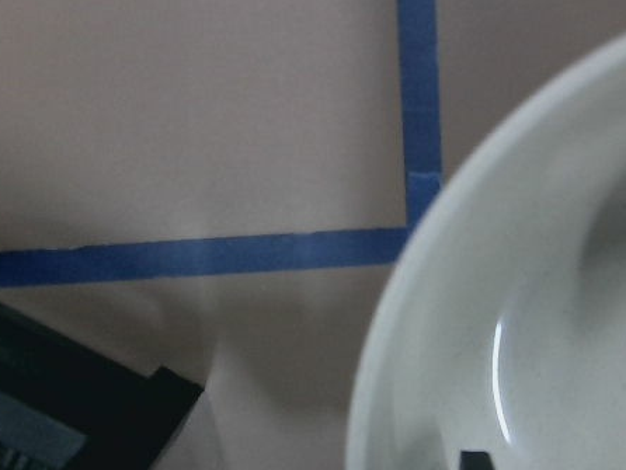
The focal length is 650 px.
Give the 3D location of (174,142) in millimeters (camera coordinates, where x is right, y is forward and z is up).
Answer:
(-35, 172, 24)

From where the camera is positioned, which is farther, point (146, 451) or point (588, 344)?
point (588, 344)

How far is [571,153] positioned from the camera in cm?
15.1

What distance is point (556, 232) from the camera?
163mm

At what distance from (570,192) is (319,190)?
0.210ft

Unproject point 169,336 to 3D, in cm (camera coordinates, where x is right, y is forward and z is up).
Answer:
(-3.9, 17.9, -2.7)

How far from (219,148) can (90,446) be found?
7.8 centimetres

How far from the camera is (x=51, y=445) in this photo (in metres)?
0.137

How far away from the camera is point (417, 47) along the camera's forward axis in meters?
0.165

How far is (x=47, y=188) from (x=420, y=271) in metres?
0.099

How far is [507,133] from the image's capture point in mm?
143

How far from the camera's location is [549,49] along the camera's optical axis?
16.3 centimetres

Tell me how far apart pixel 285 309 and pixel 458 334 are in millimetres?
46

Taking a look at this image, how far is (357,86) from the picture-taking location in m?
0.168

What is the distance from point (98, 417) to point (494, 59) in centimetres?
12.8

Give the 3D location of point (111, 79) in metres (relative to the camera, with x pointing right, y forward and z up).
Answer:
(-0.051, 0.172, 0.040)

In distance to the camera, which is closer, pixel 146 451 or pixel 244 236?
pixel 146 451

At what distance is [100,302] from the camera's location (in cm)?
17.9

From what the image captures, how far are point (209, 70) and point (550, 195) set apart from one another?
92 mm

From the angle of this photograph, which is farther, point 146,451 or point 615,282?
point 615,282

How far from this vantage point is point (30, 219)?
177 millimetres
